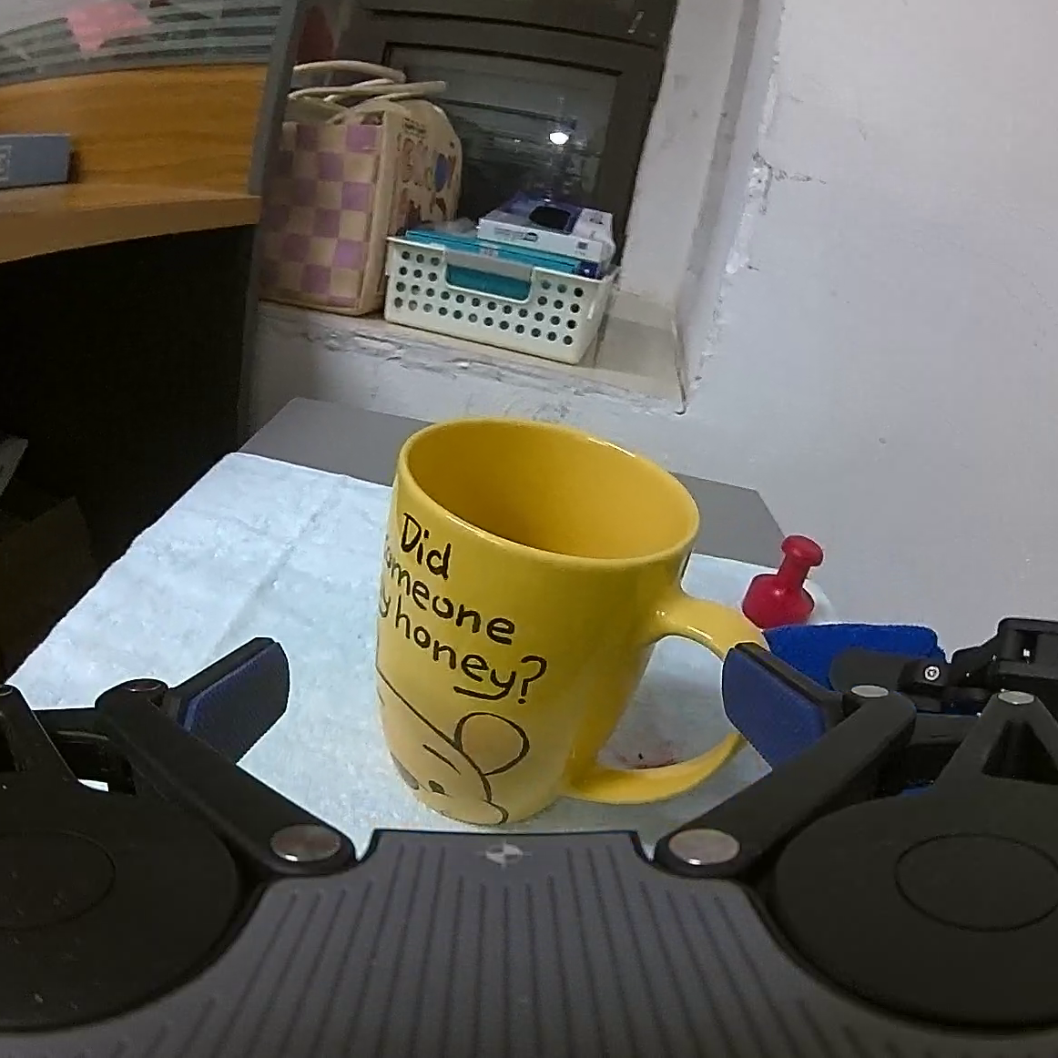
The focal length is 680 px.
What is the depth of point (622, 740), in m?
0.26
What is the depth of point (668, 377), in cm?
64.6
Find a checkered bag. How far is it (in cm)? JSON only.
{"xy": [359, 172], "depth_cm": 56.9}
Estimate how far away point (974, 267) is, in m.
0.46
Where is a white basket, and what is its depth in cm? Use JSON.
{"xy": [556, 320], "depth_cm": 59.1}
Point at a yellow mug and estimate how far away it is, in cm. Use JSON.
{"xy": [535, 620], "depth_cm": 15.3}
